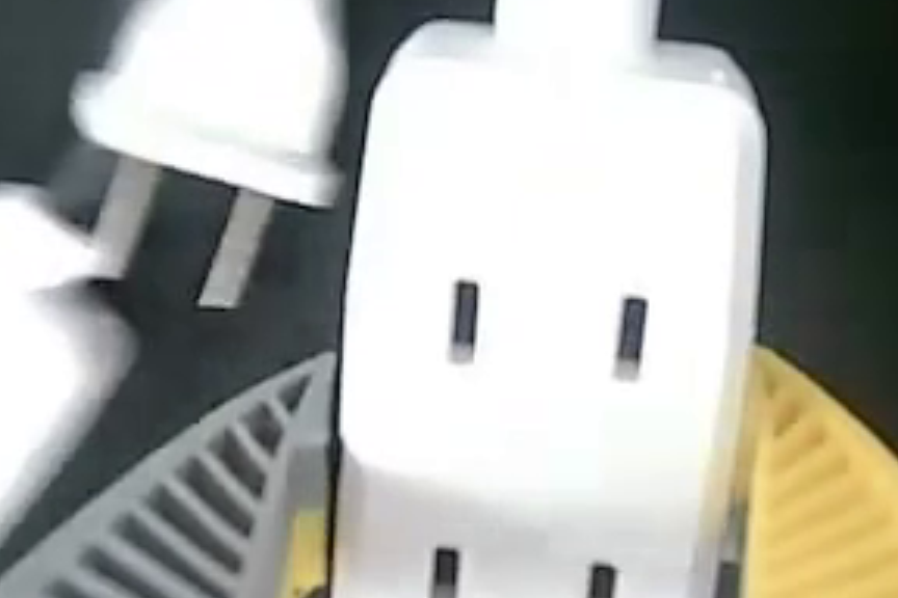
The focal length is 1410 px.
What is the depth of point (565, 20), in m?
0.11
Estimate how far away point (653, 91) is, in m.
0.10
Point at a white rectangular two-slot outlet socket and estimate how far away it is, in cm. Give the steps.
Position in the image: (556, 228)
Edges: (346, 319), (746, 363)
Size in pixels = √((746 - 346)² + (363 - 319)²) = 402 px
Real size ≈ 3.1 cm
Distance from the camera = focal length · real size / size in pixels = 1410 · 3.1 / 402 = 10.9 cm
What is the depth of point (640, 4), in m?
0.11
